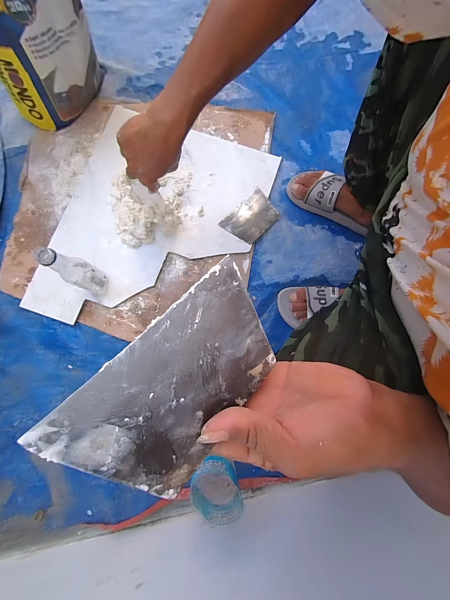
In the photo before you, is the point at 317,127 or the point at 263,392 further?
the point at 317,127

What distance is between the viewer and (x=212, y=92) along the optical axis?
30.7 centimetres

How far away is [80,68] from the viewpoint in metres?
0.617

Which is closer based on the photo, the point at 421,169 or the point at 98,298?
the point at 421,169

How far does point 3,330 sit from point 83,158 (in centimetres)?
49.4

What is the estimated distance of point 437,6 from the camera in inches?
8.58

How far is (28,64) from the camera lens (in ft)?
1.798

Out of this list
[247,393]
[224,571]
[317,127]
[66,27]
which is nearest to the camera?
[247,393]

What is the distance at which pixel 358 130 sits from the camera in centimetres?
49.9

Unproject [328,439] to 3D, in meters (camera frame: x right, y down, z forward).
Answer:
(0.060, 0.081, 0.142)

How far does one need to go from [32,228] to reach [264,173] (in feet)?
2.098

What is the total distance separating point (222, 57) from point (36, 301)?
62.8cm

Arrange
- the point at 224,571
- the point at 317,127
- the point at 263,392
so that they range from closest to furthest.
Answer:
the point at 263,392 < the point at 224,571 < the point at 317,127

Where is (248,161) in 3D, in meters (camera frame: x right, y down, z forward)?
(0.065, -0.389, 0.684)

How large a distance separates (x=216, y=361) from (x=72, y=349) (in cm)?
56.2

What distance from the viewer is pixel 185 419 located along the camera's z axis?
0.500ft

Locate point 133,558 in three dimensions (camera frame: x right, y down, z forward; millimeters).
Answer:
(-172, 486, 459)

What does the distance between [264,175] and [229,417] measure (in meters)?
0.672

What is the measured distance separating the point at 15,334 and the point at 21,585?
0.483 meters

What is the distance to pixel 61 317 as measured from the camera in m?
0.596

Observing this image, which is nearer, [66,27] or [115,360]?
[115,360]

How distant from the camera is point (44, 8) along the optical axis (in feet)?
1.601

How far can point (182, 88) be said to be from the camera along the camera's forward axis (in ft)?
0.972
